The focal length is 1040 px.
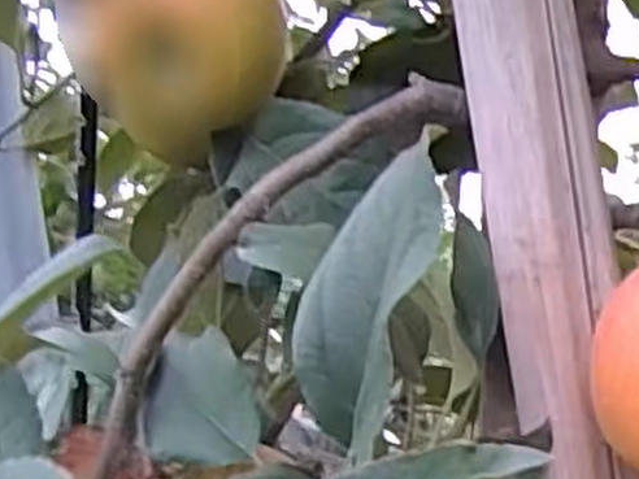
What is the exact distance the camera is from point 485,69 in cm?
31.6

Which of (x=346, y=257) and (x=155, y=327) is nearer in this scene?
(x=346, y=257)

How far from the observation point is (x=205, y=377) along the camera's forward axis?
0.330 m

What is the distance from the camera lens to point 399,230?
0.841 feet

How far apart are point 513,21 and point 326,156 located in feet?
0.246

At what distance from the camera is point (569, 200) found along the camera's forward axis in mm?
308

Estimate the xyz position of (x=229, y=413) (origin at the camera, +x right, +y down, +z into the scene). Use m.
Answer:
(-0.028, 0.053, 0.318)

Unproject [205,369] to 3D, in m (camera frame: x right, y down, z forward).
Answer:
(-0.036, 0.041, 0.331)

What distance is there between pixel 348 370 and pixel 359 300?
0.71 inches

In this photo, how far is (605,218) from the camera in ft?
1.029

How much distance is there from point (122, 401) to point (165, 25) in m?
0.127

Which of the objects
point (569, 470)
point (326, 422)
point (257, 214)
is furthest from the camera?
point (257, 214)

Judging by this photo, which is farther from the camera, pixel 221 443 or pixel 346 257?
pixel 221 443

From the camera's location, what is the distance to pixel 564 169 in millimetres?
309

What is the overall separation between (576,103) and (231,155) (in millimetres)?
133

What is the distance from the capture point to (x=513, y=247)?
0.312 meters

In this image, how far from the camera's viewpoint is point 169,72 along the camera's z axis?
361 millimetres

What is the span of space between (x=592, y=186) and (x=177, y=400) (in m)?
0.147

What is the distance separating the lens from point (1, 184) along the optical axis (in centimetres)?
91.9

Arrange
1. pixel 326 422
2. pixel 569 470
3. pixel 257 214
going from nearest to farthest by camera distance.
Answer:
pixel 326 422 < pixel 569 470 < pixel 257 214

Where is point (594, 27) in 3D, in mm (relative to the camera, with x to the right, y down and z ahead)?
(92, -71, 350)

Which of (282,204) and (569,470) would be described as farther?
(282,204)

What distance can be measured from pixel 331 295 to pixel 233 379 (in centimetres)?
6.7
